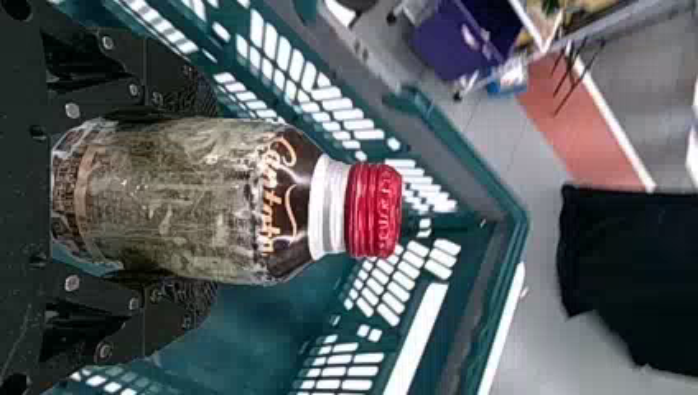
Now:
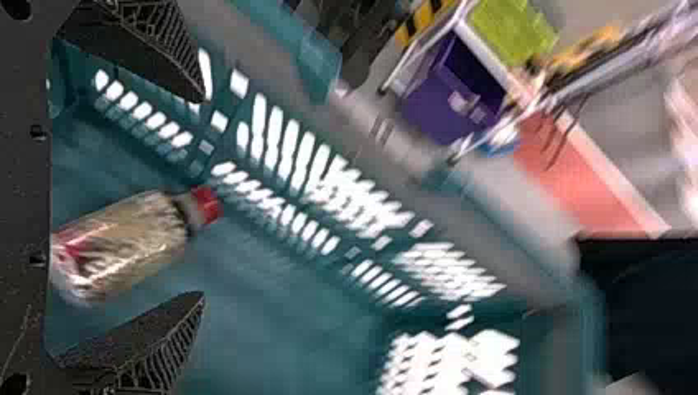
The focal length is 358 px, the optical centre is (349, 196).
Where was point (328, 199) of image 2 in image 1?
[313, 114]
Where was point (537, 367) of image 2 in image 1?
[472, 266]
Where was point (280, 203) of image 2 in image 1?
[273, 114]
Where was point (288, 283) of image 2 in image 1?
hidden
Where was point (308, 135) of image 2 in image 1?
[298, 53]
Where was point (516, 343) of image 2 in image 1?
[459, 248]
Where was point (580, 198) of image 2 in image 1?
[578, 148]
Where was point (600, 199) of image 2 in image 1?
[597, 151]
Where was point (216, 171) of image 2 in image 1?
[218, 80]
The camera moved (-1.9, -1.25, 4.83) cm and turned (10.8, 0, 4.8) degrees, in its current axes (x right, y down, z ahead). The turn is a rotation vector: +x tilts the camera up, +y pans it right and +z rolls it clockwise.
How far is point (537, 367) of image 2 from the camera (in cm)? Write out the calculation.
Match in image 1: (472, 266)
Lens distortion: small
Corrected for the turn = (472, 266) rotated by (-10.8, 0, -4.8) degrees = (487, 328)
Shift in x = 487 - 537 = -50 px
Pixels from centre = 487 - 349 = 138 px
Depth = (focal length × move right - pixels from centre × move ahead) / shift = (358 × (-1.9) - 138 × 4.83) / (-50) = (-680.2 - 666.54) / (-50) = -1346.74 / (-50) = 26.9 cm
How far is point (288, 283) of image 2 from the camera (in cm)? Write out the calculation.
Match in image 1: hidden, so can't triangulate
Estimated depth ≈ 40.5 cm
